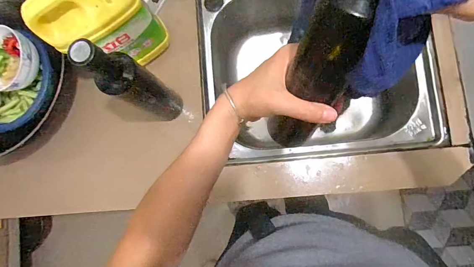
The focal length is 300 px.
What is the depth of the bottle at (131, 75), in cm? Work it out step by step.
Edge pixels: (67, 50), (183, 105)
Actual size ≈ 18.5 cm
Apparent size = √((183 - 67)² + (105 - 50)²) = 128 px
Distance from the camera = focal length · actual size / apparent size = 300 · 18.5 / 128 = 43.4 cm
